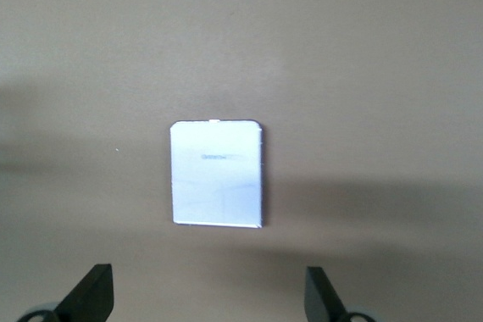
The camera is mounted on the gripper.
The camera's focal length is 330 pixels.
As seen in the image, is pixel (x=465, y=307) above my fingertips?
No.
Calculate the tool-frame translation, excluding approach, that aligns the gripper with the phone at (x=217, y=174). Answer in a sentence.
The alignment correction needed for the phone at (x=217, y=174) in the gripper's own frame is 0.2cm left and 3.4cm up.
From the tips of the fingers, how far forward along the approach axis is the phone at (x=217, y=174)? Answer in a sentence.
The fingertips would come level with the phone at (x=217, y=174) after a forward move of 10.1cm.
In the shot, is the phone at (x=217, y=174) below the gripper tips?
No.
